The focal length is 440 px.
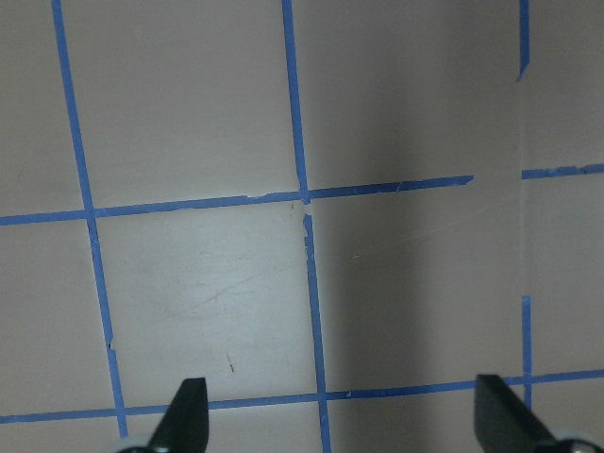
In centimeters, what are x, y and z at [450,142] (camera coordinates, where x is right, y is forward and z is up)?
(15.6, 46.8, 9.2)

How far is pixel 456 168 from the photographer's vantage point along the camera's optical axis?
472mm

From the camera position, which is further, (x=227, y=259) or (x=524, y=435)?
(x=227, y=259)

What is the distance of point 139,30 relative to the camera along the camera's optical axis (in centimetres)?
45.4

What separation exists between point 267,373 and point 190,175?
0.244 metres

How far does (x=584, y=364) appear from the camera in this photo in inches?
19.86

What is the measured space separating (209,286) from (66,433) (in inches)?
10.10

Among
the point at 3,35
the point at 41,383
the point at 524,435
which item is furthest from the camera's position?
the point at 41,383

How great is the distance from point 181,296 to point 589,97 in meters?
0.491

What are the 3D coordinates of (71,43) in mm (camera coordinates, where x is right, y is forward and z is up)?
(-244, 456, 193)

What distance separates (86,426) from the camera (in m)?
0.522

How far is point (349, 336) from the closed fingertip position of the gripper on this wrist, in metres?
0.351

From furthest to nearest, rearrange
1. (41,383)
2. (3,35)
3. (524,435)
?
(41,383) > (3,35) > (524,435)

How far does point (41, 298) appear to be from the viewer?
1.637 ft

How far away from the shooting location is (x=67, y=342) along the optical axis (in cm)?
50.7

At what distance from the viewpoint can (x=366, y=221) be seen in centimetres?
48.2

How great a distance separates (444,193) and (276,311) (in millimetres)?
227

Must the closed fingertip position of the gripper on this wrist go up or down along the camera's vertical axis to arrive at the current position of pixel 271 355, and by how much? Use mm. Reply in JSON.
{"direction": "down", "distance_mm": 90}

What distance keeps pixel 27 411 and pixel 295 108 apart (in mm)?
475

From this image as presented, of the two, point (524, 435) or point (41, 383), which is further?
point (41, 383)

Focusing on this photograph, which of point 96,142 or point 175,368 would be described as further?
point 175,368

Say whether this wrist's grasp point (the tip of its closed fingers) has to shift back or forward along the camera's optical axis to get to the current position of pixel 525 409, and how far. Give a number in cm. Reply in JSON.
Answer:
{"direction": "back", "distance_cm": 4.0}

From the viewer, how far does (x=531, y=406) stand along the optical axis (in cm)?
51.3

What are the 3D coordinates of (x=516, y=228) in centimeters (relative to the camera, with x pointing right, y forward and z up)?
(23.3, 48.1, -0.1)

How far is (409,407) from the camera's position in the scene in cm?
51.5

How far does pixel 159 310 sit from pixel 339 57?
13.49 inches

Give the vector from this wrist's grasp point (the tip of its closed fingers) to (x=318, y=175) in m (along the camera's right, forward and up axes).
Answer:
(0.003, 0.315, 0.115)
